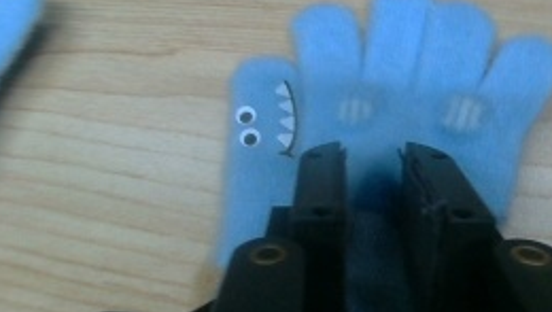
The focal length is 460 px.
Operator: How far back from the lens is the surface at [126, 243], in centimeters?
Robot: Approx. 12.8 cm
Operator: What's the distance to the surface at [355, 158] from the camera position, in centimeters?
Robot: Approx. 10.7 cm
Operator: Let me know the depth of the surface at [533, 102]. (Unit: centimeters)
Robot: Approx. 11.9 cm
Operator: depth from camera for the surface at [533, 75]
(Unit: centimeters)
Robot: Approx. 12.1 cm
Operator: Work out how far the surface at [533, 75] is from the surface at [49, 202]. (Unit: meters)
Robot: Approx. 0.141 m
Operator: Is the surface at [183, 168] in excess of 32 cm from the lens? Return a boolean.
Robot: False
